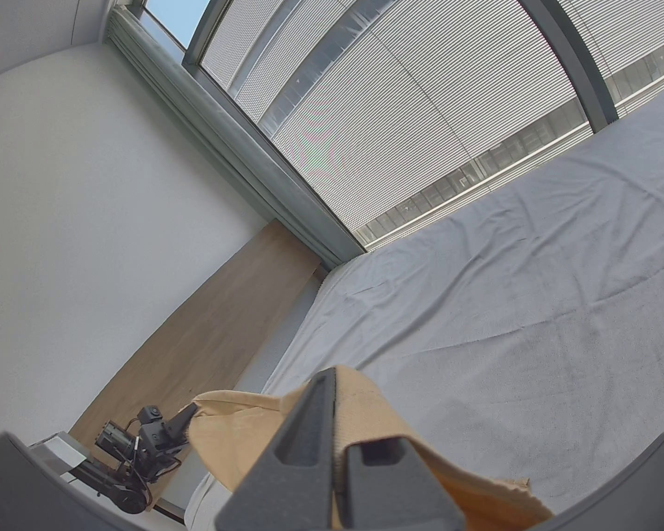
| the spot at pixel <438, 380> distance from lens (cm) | 46.3 |
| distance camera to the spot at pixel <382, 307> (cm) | 83.2 |
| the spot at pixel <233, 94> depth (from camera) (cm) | 117.9 |
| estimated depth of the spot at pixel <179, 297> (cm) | 98.9 |
